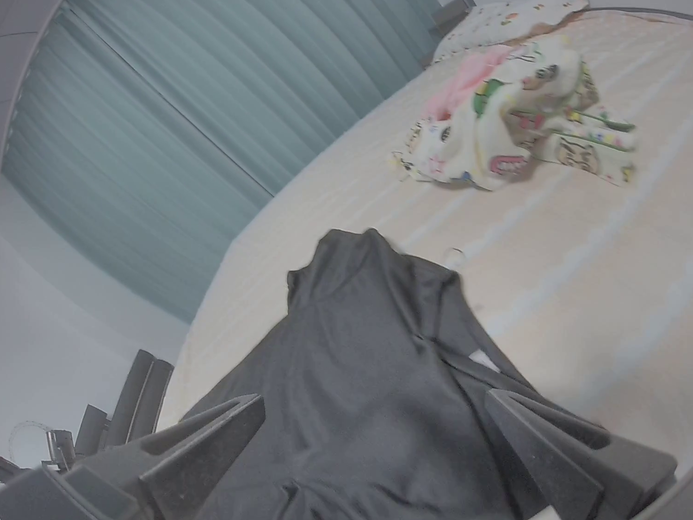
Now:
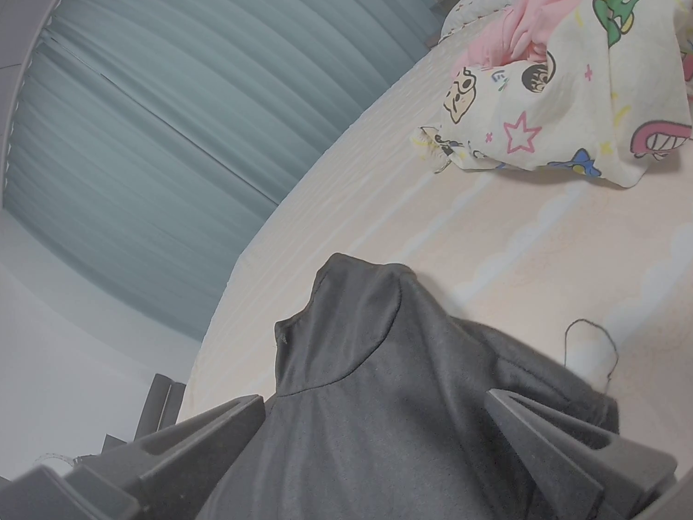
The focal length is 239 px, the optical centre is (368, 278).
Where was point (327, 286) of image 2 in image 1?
[325, 248]
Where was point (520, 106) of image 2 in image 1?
[435, 149]
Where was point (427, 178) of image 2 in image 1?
[395, 184]
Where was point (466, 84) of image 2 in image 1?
[417, 131]
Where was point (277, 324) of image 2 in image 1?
[289, 272]
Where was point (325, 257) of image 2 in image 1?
[324, 232]
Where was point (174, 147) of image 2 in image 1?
[179, 134]
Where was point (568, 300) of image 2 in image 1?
[449, 242]
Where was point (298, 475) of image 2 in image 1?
[302, 354]
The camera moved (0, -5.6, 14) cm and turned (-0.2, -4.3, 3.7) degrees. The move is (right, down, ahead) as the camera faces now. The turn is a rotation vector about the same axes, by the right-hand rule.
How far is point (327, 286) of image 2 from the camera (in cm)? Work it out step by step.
Match in image 1: (325, 248)
Lens distortion: small
With the camera's turn undone = (325, 248) rotated by (0.2, 4.3, -3.7) degrees = (341, 250)
Disparity in y = 250 − 286 = -36 px
Pixels from centre = 250 − 278 = -28 px
Depth = (focal length × move down − pixels from centre × move ahead) ÷ disparity = (239 × (-5.6) − (-28) × 14) ÷ (-36) = (-1338.4 − (-392)) ÷ (-36) = -946.4 ÷ (-36) = 26.3 cm
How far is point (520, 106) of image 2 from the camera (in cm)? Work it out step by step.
Match in image 1: (435, 149)
Lens distortion: too large to triangulate
Estimated depth ≈ 10.4 cm
